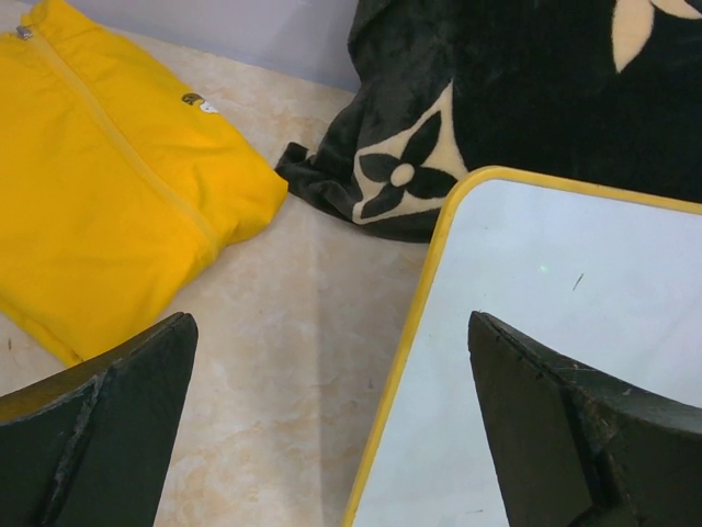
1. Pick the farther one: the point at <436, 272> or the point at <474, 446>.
the point at <474, 446>
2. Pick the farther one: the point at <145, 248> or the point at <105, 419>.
the point at <145, 248>
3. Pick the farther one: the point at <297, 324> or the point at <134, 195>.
the point at <297, 324>
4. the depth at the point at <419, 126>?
around 429 millimeters
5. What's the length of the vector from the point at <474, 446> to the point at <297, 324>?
around 185 millimeters
